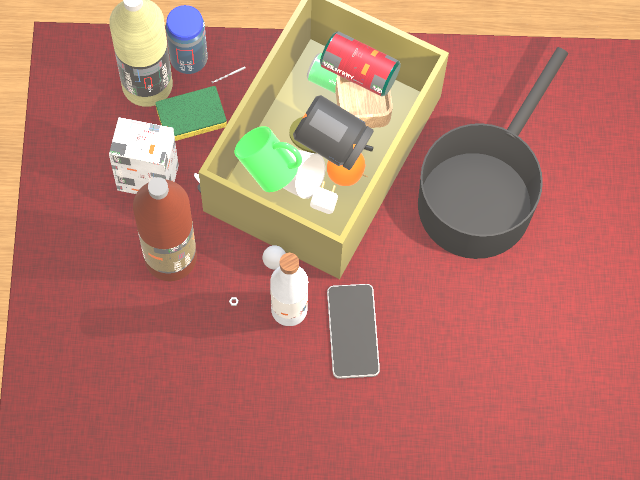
Q1. How much distance separates the camera from the point at (213, 121) (feet)? No need to be exact. Leave out the unit.
A1. 10

Q2. What distance is the point at (631, 461) from the camera at (feet)? No need to be exact. Leave out the unit.
A2. 10

Q3. What's the camera depth reading for the jar at (333, 132) (feet)? No need to be exact. Leave out the unit.
A3. 10

Q4. Is the box at (142, 154) more distant from the camera than 24 ft? Yes or no?
A4. No.

Q5. What's the depth of the can at (360, 63) in this frame (feet)? No need to be exact. Leave out the unit.
A5. 10

